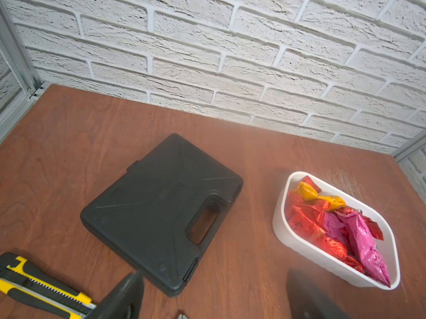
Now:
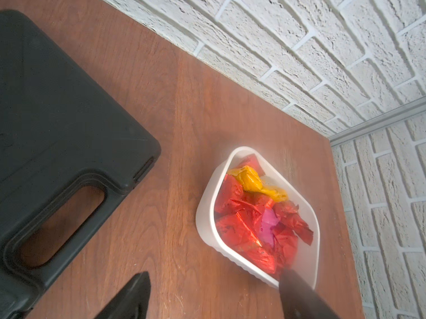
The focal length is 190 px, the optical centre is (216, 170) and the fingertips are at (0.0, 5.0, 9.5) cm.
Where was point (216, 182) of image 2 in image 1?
[282, 198]
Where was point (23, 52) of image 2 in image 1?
[180, 148]
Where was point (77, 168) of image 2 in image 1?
[207, 194]
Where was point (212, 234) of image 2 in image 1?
[287, 230]
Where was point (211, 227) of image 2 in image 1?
[285, 226]
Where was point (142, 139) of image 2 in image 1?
[233, 176]
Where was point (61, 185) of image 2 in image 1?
[202, 202]
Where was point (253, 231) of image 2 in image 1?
[317, 223]
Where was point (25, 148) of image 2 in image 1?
[187, 187]
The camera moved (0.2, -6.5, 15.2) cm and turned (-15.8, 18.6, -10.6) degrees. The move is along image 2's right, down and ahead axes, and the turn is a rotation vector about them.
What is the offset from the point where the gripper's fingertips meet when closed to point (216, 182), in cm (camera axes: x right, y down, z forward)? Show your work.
Match in image 1: (282, 198)
Lens distortion: small, but non-square pixels can throw off triangulation
Depth ≈ 27.0 cm
Right of the camera = (x - centre x) · depth / focal length = (216 - 216) · 27.0 / 190 = 0.0 cm
Down from the camera = (y - centre y) · depth / focal length = (182 - 170) · 27.0 / 190 = 1.7 cm
From the fingertips = (right, down, depth) - fingertips = (0.0, 1.7, 27.0) - (0.0, 5.0, 9.5) = (0.0, -3.3, 17.5) cm
Would closing now pinch that exact spot? no
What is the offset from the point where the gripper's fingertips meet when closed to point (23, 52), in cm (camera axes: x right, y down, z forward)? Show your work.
Match in image 1: (180, 148)
Lens distortion: small
With the camera's turn undone = (180, 148) rotated by (15.8, -18.6, 10.6) degrees = (114, 70)
Parallax in x = 114 - 23 = 91 px
Pixels from centre = 114 - 216 = -102 px
Depth = (focal length · move right - pixels from centre · move ahead) / parallax = (190 · 0.2 - (-102) · 15.2) / 91 = (38 - (-1550.4)) / 91 = 1588.4 / 91 = 17.5 cm
Right of the camera ≈ -17.7 cm
Down from the camera ≈ -10.2 cm
From the fingertips = (right, down, depth) - fingertips = (-17.7, -10.2, 17.5) - (0.0, 5.0, 9.5) = (-17.7, -15.2, 8.0) cm
Would closing now pinch that exact spot? no
